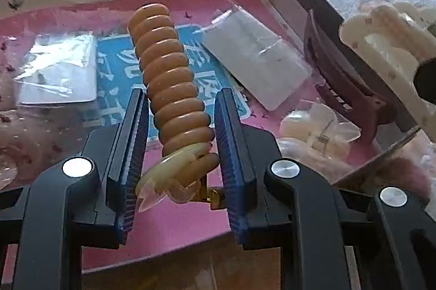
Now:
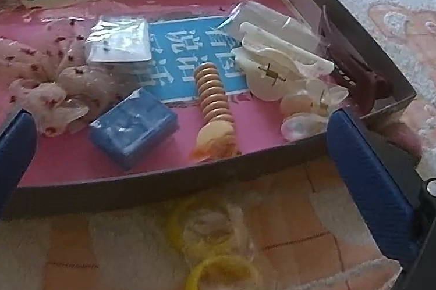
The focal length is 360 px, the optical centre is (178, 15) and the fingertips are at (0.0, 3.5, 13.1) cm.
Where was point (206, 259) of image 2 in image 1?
out of view
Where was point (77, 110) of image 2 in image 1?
[2, 174]
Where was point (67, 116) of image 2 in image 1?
out of view
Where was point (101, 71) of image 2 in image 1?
[34, 116]
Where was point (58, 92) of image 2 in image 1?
out of view
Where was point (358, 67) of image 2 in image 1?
[355, 89]
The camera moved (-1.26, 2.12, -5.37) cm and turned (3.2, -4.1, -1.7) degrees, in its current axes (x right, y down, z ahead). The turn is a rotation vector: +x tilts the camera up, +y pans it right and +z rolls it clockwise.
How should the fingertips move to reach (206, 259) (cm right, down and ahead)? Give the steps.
Match in image 1: out of view, so can't triangulate
Estimated depth ≈ 13.5 cm
Right of the camera ≈ 1.3 cm
Down from the camera ≈ 11.1 cm
Offset = (right, down, depth) − fingertips = (1.3, 11.1, 13.5) − (0.0, 3.5, 13.1) = (1.3, 7.6, 0.4) cm
Between the fingers? no
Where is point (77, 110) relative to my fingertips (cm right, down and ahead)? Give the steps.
Match in image 1: (2, 174)
Lens distortion: too large to triangulate
Estimated depth ≈ 17.7 cm
Right of the camera ≈ -5.3 cm
Down from the camera ≈ 5.0 cm
Offset = (right, down, depth) − fingertips = (-5.3, 5.0, 17.7) − (0.0, 3.5, 13.1) = (-5.3, 1.5, 4.6) cm
Between the fingers? no
